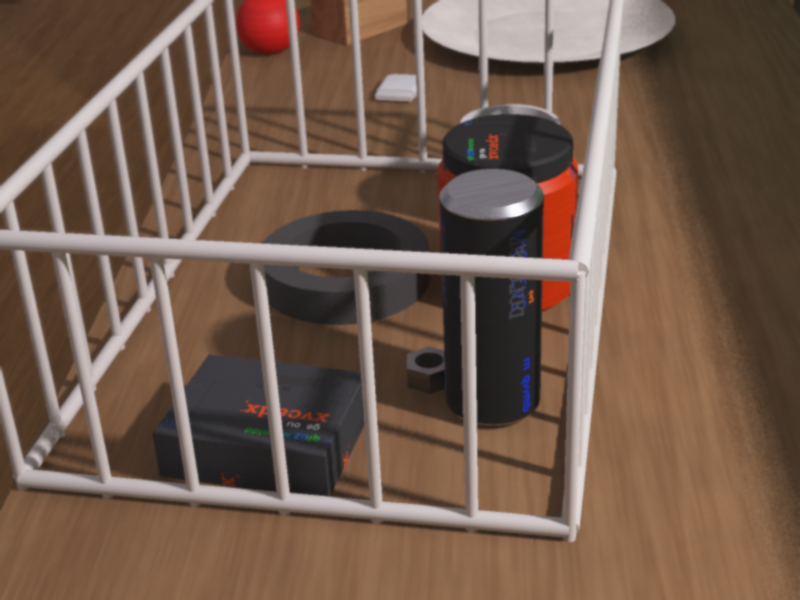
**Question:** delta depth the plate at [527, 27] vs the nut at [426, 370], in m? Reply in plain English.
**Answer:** About 0.529 m.

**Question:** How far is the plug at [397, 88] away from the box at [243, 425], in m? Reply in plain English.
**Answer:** Approximately 0.523 m.

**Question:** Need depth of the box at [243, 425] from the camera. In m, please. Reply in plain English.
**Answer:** About 0.653 m from the camera.

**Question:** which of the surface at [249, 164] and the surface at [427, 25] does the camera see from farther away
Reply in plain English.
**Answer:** The surface at [427, 25] is deeper.

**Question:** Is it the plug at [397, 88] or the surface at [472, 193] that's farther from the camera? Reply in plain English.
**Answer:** The plug at [397, 88] sits farther back.

